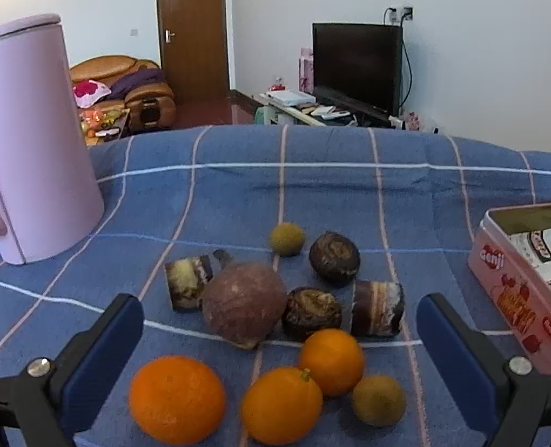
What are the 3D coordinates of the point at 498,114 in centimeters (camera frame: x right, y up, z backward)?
(88.7, 41.7, -104.0)

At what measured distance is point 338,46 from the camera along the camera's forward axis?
5.425 ft

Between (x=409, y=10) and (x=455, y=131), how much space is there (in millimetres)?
650

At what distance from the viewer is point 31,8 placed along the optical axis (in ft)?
8.241

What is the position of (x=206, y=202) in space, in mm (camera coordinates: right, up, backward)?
(-66, 20, -311)

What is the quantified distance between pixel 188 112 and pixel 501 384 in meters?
3.910

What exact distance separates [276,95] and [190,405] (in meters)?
2.188

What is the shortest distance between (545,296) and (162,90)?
3289mm

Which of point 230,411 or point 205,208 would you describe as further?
point 205,208

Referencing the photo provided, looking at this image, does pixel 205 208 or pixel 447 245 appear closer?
pixel 447 245

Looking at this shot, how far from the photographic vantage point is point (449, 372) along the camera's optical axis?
0.080m

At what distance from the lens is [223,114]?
137.56 inches

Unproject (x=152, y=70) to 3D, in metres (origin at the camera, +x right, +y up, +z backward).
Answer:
(-1.322, 1.605, -3.074)

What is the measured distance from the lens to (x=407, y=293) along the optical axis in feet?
0.715

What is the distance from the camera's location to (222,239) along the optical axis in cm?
27.9

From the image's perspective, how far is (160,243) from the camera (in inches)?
10.81

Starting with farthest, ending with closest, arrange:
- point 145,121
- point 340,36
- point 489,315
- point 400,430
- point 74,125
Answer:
point 145,121, point 340,36, point 74,125, point 489,315, point 400,430

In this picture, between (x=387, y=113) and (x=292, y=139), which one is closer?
(x=292, y=139)

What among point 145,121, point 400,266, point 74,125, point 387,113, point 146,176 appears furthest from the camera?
point 145,121

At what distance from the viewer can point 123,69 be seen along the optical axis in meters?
3.104

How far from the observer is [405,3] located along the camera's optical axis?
4.194 feet

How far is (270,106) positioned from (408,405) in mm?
2295

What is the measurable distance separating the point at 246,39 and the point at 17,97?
148.45 inches
